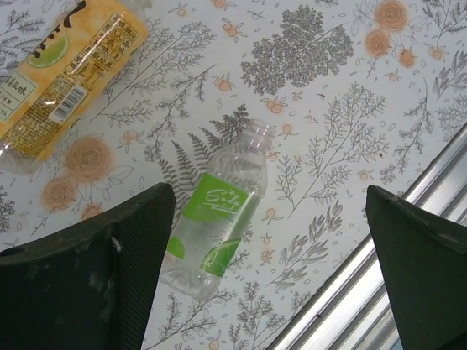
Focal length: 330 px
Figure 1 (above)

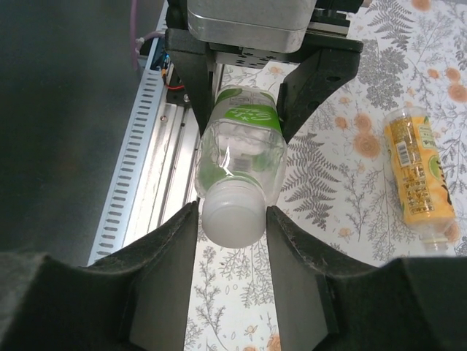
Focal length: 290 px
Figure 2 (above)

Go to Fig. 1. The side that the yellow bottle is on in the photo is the left.
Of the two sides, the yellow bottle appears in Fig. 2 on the right.
